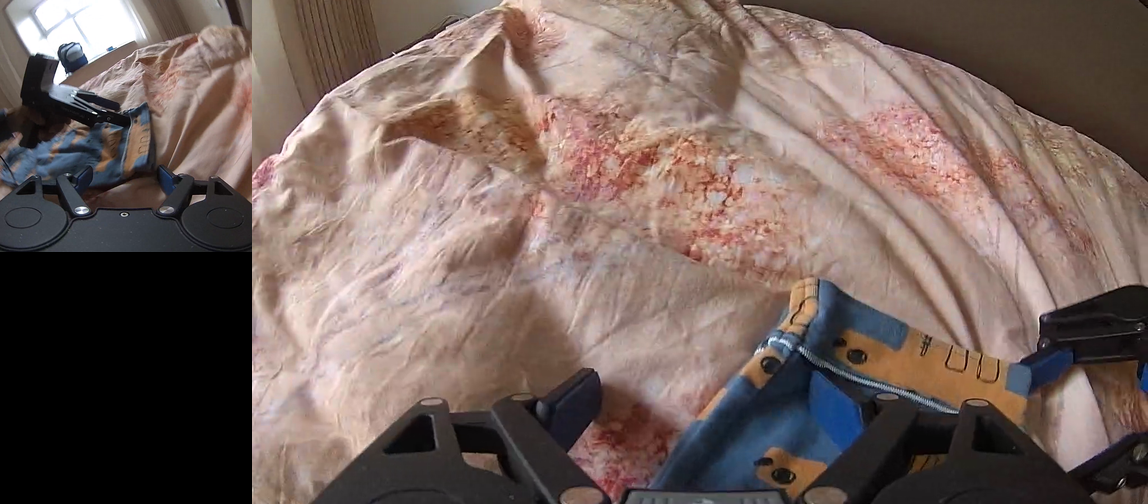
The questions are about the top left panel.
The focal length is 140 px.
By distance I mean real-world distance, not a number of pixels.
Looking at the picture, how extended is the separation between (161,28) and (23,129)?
1.540 metres

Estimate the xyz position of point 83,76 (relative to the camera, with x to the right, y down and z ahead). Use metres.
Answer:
(-0.530, -0.620, 1.701)

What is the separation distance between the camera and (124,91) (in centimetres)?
33.0

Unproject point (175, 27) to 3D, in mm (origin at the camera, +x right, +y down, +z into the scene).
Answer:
(516, -1035, 1201)

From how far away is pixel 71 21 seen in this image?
1831mm

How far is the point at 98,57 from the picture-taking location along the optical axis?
1.637 meters

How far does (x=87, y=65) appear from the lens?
1.627 m

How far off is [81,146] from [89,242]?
21.9cm

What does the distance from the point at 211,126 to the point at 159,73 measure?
25.5cm

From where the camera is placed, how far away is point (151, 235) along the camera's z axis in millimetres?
41

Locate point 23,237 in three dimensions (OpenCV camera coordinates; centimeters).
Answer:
(-3.7, 3.9, 3.0)

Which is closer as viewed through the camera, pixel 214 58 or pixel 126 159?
pixel 126 159

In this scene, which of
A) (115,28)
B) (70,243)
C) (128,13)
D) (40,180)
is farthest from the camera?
(115,28)

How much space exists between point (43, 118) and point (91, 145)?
0.094 meters

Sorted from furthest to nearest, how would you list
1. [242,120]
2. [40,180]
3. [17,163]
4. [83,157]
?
[17,163] → [83,157] → [242,120] → [40,180]

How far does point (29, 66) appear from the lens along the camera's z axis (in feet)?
0.538

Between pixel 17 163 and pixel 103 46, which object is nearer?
pixel 17 163

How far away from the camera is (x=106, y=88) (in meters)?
0.378

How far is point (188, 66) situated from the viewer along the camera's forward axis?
28.0 centimetres

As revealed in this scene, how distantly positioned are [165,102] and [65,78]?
70.99 inches

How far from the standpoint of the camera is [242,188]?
0.253 ft

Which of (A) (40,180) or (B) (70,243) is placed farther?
(A) (40,180)

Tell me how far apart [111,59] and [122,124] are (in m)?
1.579
